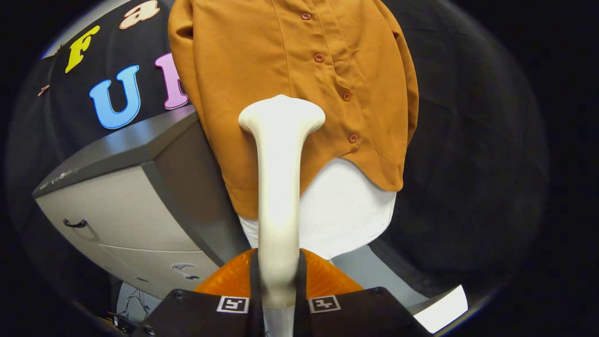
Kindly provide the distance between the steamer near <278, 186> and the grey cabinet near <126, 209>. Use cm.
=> Measured point to point, the steamer near <278, 186> and the grey cabinet near <126, 209> are 19cm apart.
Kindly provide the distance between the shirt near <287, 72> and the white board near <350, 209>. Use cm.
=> Measured point to point, the shirt near <287, 72> and the white board near <350, 209> are 32cm apart.
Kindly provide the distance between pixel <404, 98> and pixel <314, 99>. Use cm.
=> Measured point to point, pixel <404, 98> and pixel <314, 99> are 19cm apart.
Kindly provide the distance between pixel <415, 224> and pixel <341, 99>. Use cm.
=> Measured point to point, pixel <415, 224> and pixel <341, 99> are 83cm apart.
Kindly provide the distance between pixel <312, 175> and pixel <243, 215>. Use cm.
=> Measured point to point, pixel <312, 175> and pixel <243, 215> are 15cm apart.
